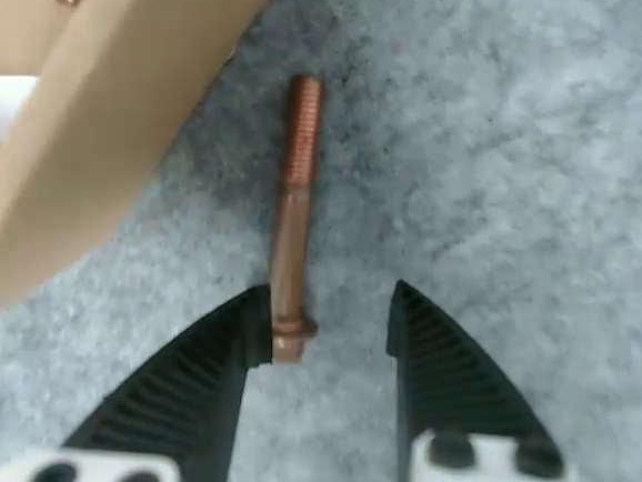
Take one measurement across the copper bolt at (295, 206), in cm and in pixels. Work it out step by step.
Real size ≈ 7.6 cm
Edges: (290, 362), (300, 76)
Apparent size = sqrt((300 - 290)^2 + (362 - 76)^2) = 286 px
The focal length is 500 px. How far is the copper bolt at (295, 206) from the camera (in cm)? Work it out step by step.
Depth = focal length * real size / apparent size = 500 * 7.6 / 286 = 13.3 cm
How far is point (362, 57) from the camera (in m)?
0.132
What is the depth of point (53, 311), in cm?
15.7
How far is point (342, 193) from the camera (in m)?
0.140
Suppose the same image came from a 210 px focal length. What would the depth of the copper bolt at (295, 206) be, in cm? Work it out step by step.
Depth = focal length * real size / apparent size = 210 * 7.6 / 286 = 5.6 cm
